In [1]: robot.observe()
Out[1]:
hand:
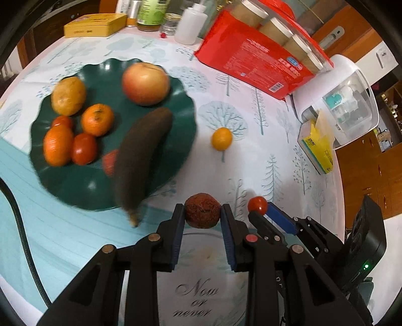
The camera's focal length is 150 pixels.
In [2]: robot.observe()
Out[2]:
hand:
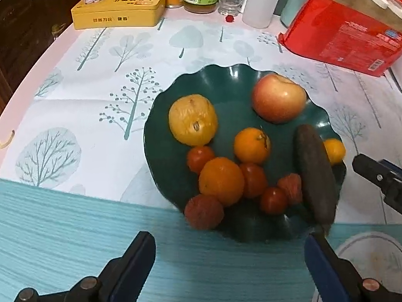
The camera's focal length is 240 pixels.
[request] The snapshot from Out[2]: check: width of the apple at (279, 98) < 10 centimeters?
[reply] yes
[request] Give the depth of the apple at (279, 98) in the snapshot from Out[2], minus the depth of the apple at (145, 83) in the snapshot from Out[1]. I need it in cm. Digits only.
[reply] 10.4
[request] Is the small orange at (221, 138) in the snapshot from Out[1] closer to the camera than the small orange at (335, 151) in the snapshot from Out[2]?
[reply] yes
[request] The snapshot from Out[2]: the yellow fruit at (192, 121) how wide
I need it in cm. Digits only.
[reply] 5.1
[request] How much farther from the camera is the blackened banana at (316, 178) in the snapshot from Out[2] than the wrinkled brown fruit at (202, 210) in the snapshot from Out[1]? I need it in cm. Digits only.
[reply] 10.7
